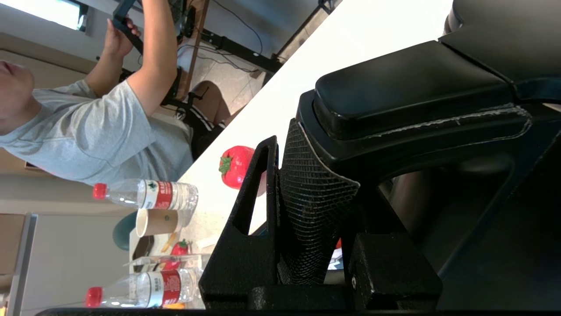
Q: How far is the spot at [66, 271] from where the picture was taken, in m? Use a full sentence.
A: Seen from the camera, the spot at [66, 271] lies at a depth of 1.66m.
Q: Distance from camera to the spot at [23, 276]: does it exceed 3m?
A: Nope.
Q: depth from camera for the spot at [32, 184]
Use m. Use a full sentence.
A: The camera sees the spot at [32, 184] at a depth of 1.81m.
